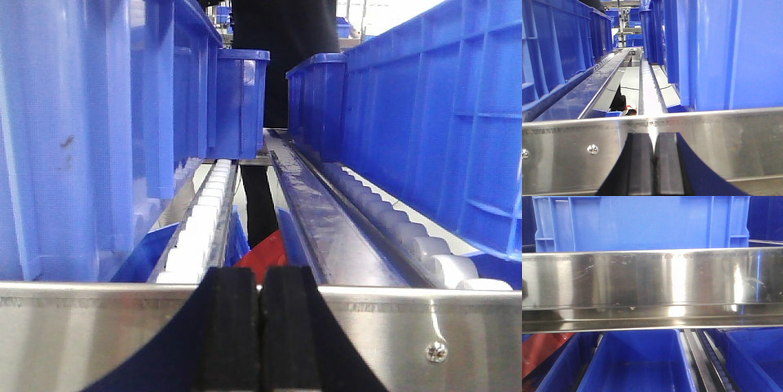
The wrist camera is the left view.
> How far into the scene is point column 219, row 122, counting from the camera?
0.661 m.
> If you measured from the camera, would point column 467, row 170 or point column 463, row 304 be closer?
Point column 463, row 304.
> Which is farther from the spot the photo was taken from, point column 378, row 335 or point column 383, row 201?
Point column 383, row 201.
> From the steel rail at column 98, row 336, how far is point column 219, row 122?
0.504 m.
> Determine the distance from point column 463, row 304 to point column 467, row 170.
0.115 m.
